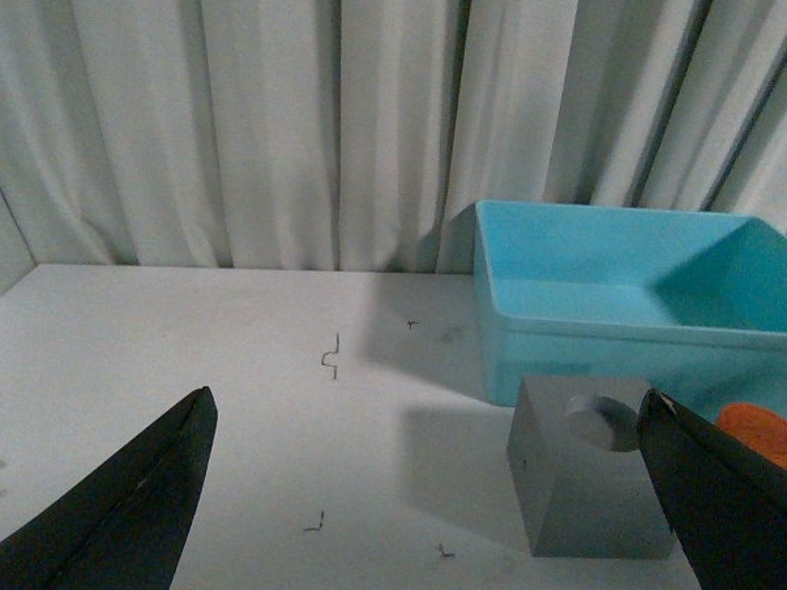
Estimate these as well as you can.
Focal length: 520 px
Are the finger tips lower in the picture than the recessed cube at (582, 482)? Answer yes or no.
no

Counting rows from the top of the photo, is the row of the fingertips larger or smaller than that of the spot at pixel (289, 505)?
smaller

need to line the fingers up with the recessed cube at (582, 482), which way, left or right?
right

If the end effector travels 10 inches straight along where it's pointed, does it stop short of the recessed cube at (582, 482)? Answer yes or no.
no

